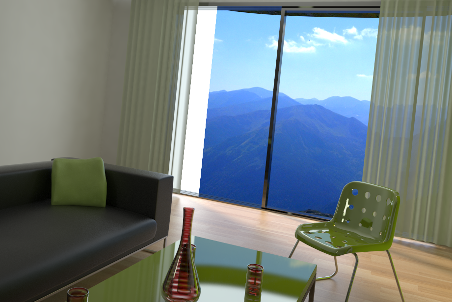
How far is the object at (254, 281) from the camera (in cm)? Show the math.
Endpoints: (256, 263), (252, 295)
Physical size: about 14.6 cm
Size in pixels = sqrt((256 - 252)^2 + (295 - 263)^2) = 32 px
Focal length: about 440 px
Distance from the camera = focal length * physical size / size in pixels = 440 * 14.6 / 32 = 200.8 cm
